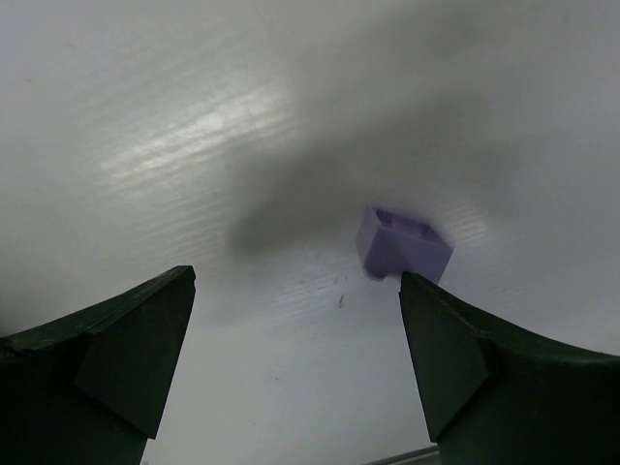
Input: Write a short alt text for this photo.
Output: Dark gripper fingers near a small purple block on a pale surface.
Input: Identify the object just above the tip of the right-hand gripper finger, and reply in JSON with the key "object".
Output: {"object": "small purple block"}
Input: Does the pale-lilac plastic brick at (404, 243) lie closer than 0.8 inches to the tips of the claw? Answer yes or no.
Output: no
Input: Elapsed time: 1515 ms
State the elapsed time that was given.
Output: The elapsed time is 1515 ms.
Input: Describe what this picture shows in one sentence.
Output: A small purple block sits on a pale, slightly shiny surface, with the two dark fingers of a gripper reaching in from the bottom corners.
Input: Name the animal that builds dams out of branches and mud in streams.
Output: The beaver builds dams out of branches and mud.
